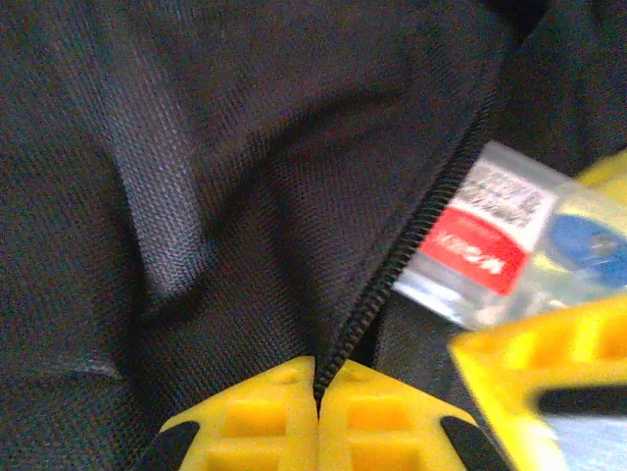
Which object lies further away from the lens, point (565, 155) or point (286, 289)?
point (565, 155)
Tell me if point (243, 269) is beyond 60 millimetres from the camera.
Yes.
In three-dimensional space, how far apart are point (41, 243) and point (565, 155), in millimetres? Leave out the unit.
154
What's the z-distance of point (237, 40) from the camera, in millimetres? Leave out the unit.
95
How far does the camera sit from point (41, 243), in millimetres? Leave out the unit.
83
Checking: how far is point (210, 301) from my camera right now, in millimetres? Leave out the unit.
92
How far does point (237, 40) sit from point (87, 224), in millimetres? Leave out the unit.
56
From the camera, how far is point (87, 224), in millimetres? Leave out the unit.
85
